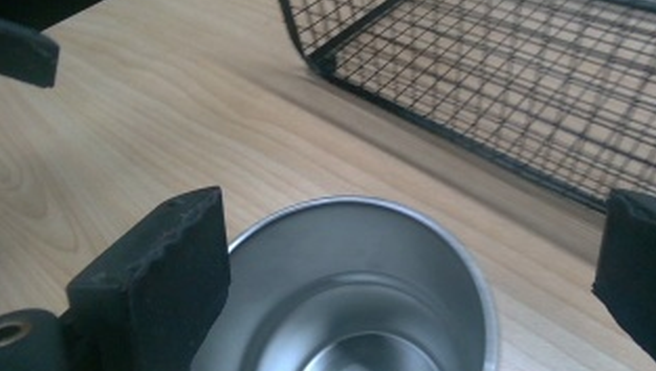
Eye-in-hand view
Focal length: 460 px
If I'm looking through this camera, how far away is point (510, 250)? (Unit: cm)
=> 20.5 cm
From the camera's point of view, which is nearer: point (566, 191) or point (344, 363)?
=> point (344, 363)
How far back from point (428, 112) is point (229, 101) along the optical axis? (Unit: cm)
=> 4.6 cm
